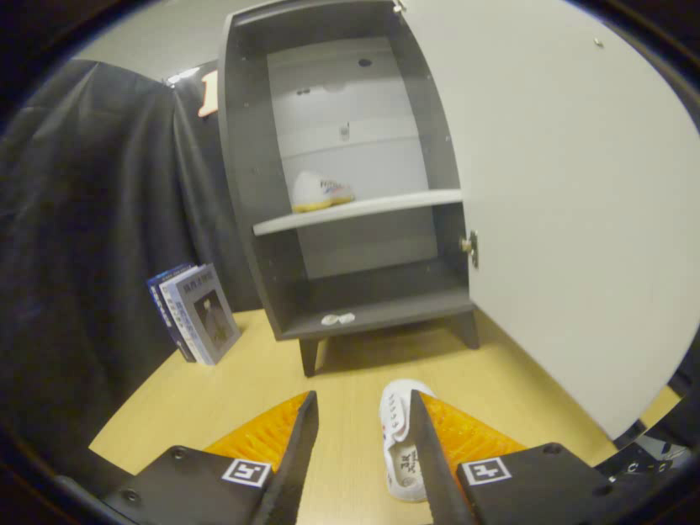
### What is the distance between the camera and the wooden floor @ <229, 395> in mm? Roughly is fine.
469

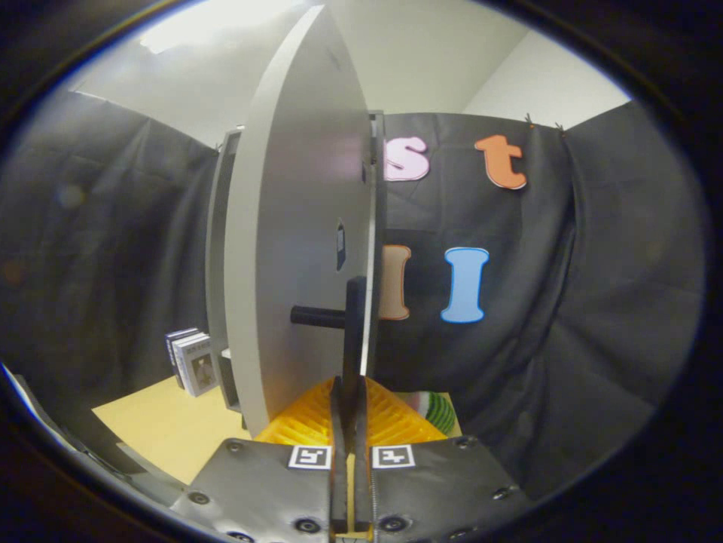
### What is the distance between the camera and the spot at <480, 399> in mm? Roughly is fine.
859

